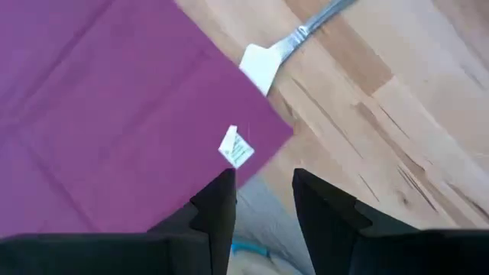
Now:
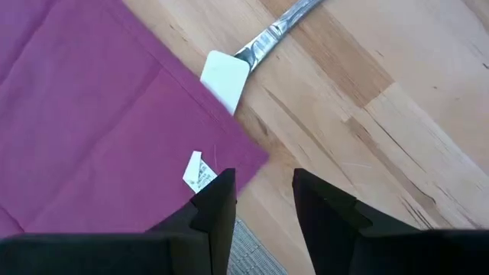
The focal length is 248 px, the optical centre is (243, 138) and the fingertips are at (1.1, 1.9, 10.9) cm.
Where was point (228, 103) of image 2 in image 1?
[261, 87]
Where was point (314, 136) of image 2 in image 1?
[330, 116]
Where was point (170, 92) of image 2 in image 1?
[212, 76]
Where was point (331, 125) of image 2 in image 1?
[343, 108]
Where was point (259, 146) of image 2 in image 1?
[285, 123]
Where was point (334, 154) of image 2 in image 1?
[346, 131]
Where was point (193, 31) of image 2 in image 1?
[233, 28]
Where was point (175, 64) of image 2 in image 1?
[216, 53]
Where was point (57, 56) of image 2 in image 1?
[113, 42]
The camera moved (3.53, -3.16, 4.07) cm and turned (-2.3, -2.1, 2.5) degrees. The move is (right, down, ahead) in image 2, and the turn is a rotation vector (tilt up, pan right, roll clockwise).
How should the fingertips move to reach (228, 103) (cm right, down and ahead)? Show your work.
Same point in image 1: (261, 87)
Lens distortion: small
Without the rotation = (261, 87) rotated by (2.3, 2.1, -2.5) degrees = (268, 75)
Disparity in x = 268 - 228 = 40 px
Pixels from centre = 268 - 243 = 25 px
Depth = (focal length · move right - pixels from centre · move ahead) / disparity = (248 · 3.53 - 25 · 4.07) / 40 = (875.44 - 101.75) / 40 = 773.69 / 40 = 19.3 cm
Right of the camera = (x - centre x) · depth / focal length = (228 - 243) · 19.3 / 248 = -1.2 cm
Down from the camera = (y - centre y) · depth / focal length = (103 - 138) · 19.3 / 248 = -2.7 cm
From the fingertips = (right, down, depth) - fingertips = (-1.2, -2.7, 19.3) - (1.1, 1.9, 10.9) = (-2.3, -4.6, 8.4) cm
Between the fingers? no
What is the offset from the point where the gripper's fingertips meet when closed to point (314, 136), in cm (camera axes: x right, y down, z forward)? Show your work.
Same point in image 1: (330, 116)
Lens distortion: small
Without the rotation = (330, 116) rotated by (2.3, 2.1, -2.5) degrees = (339, 102)
Disparity in y = 102 - 136 = -34 px
Pixels from centre = 102 - 138 = -36 px
Depth = (focal length · move down - pixels from centre · move ahead) / disparity = (248 · (-3.16) - (-36) · 4.07) / (-34) = (-783.68 - (-146.52)) / (-34) = -637.16 / (-34) = 18.7 cm
Right of the camera = (x - centre x) · depth / focal length = (314 - 243) · 18.7 / 248 = 5.4 cm
Down from the camera = (y - centre y) · depth / focal length = (136 - 138) · 18.7 / 248 = -0.2 cm
From the fingertips = (right, down, depth) - fingertips = (5.4, -0.2, 18.7) - (1.1, 1.9, 10.9) = (4.3, -2.1, 7.8) cm
Between the fingers? no
